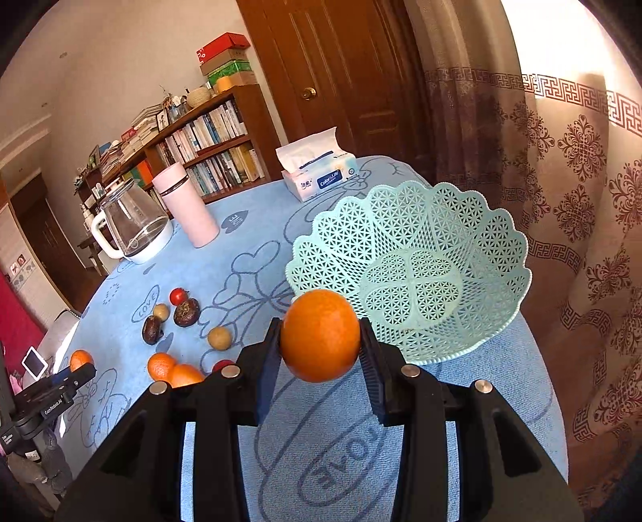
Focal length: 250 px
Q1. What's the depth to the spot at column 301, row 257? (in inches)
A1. Its depth is about 9.2 inches.

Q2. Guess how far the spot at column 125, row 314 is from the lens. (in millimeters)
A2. I'd estimate 342 millimeters.

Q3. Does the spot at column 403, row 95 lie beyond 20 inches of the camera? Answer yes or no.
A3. Yes

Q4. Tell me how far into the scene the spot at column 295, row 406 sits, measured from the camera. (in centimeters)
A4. 17.3 centimeters.

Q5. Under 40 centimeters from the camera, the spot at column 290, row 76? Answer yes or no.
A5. No

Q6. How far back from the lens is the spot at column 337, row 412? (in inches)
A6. 6.4 inches or so.

